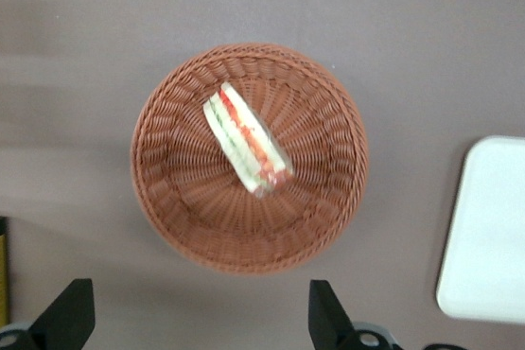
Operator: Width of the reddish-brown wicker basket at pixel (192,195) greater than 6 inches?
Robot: yes
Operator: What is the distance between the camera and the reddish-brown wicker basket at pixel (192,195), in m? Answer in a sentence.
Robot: Relative to the camera, the reddish-brown wicker basket at pixel (192,195) sits at a depth of 0.511 metres.
